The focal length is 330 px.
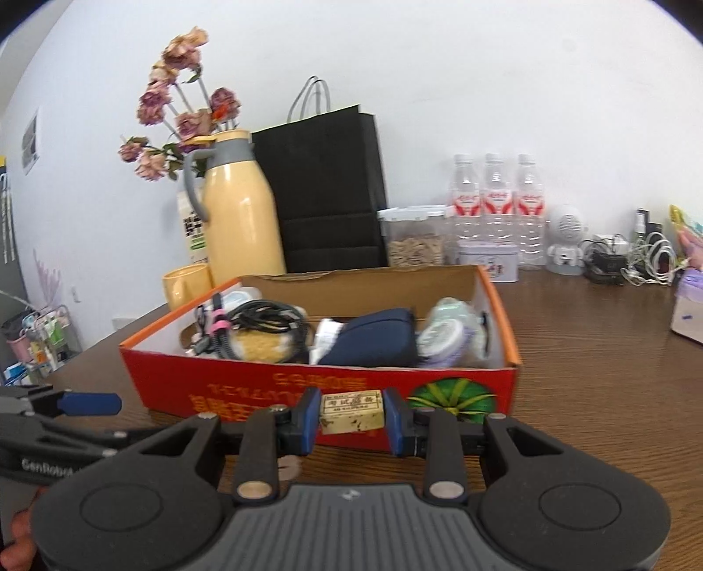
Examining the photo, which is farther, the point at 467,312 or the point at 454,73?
the point at 454,73

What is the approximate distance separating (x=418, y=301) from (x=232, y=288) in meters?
0.252

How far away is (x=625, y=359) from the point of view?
0.253m

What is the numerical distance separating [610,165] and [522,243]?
0.288 m

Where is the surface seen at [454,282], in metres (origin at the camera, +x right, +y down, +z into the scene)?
(0.122, -0.041, 0.376)

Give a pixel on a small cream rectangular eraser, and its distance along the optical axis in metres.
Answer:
(350, 412), 0.122 metres

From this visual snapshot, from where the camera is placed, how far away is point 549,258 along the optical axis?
22.16 inches

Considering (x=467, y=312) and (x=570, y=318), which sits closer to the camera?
(x=467, y=312)

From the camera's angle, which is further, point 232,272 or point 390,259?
point 390,259

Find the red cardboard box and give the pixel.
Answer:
[246,387]

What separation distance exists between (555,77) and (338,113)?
1.515ft

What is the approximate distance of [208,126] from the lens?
52.0 centimetres

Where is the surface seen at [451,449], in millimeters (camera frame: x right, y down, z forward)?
(24, 32, 72)

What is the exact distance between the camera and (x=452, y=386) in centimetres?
17.4

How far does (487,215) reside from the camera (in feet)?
1.827

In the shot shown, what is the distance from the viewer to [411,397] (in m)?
0.183

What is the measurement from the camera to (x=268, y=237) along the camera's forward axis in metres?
0.548

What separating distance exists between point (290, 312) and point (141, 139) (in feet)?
2.288

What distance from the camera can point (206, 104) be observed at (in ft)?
2.241
